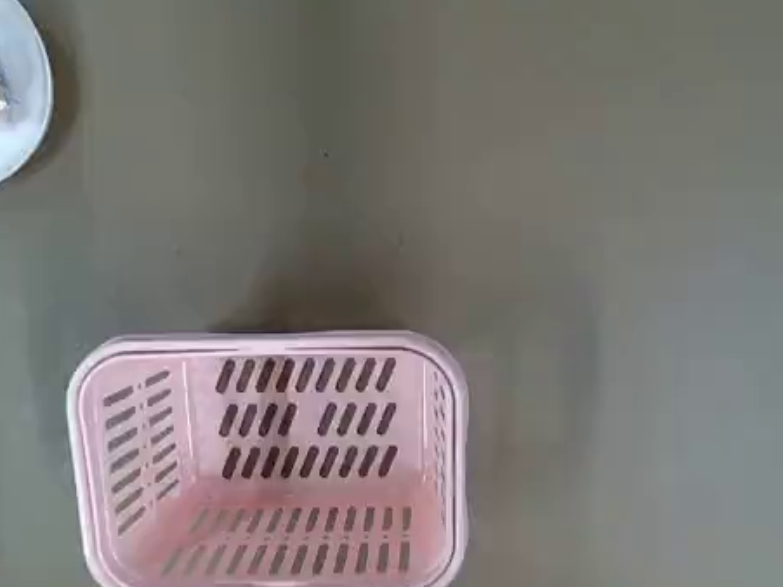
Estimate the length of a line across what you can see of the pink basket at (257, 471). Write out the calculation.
True size ≈ 27.3 cm
Opposite edges: (75, 469), (462, 469)
Apparent size = 462 - 75 = 387 px
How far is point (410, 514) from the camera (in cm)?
59.1
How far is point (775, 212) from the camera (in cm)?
58.2
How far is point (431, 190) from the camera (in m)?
0.578
